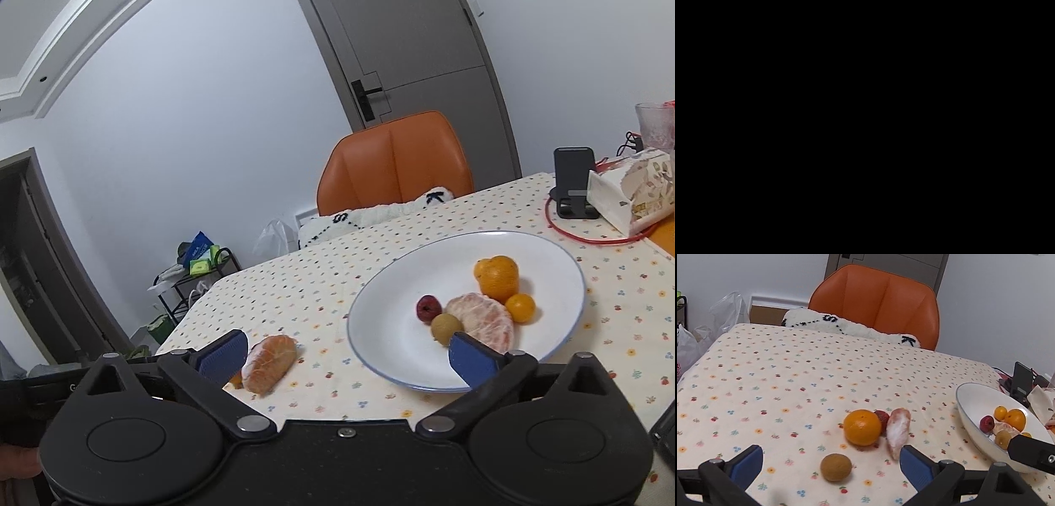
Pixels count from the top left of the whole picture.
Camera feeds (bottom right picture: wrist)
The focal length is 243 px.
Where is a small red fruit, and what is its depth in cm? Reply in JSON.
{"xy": [881, 417], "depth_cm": 27.0}
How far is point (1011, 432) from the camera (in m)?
0.30
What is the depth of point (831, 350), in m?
0.46
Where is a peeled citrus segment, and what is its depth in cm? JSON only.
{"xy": [897, 432], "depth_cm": 24.1}
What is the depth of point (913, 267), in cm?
159.3
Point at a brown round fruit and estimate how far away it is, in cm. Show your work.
Pixel: (835, 467)
Endpoints: (819, 468), (852, 468)
Apparent span = 852 - 819 = 33 px
Physical span ≈ 2.9 cm
Distance from the camera = focal length · physical span / apparent span = 243 · 2.9 / 33 = 21.4 cm
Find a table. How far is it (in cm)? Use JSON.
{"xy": [776, 375], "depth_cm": 34.3}
